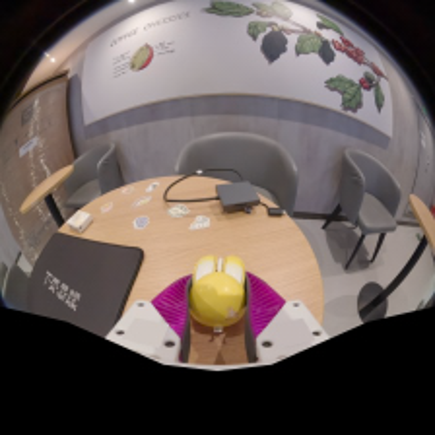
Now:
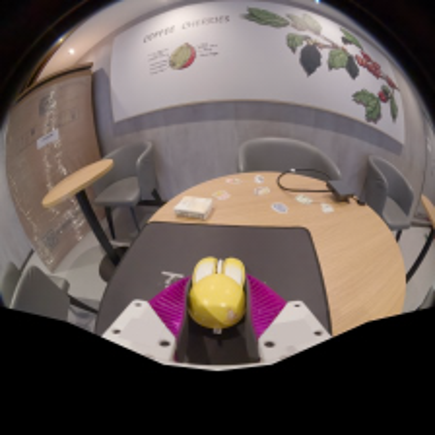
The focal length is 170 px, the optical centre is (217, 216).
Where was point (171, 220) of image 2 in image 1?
[67, 232]
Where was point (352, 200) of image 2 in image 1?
[259, 209]
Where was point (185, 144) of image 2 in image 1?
[145, 144]
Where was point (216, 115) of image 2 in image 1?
[172, 113]
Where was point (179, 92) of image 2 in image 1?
[138, 93]
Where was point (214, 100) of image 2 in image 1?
[170, 98]
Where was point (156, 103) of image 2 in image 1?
[118, 106]
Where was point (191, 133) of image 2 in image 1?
[150, 132]
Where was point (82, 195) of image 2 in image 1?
[50, 200]
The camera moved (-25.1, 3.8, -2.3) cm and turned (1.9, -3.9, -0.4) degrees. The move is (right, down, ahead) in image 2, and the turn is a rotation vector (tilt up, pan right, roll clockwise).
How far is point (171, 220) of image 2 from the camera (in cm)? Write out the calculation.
In image 1: (67, 232)
Lens distortion: too large to triangulate
Depth ≈ 32.0 cm
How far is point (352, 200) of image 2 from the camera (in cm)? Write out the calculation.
In image 1: (259, 209)
Lens distortion: too large to triangulate
Depth ≈ 33.7 cm
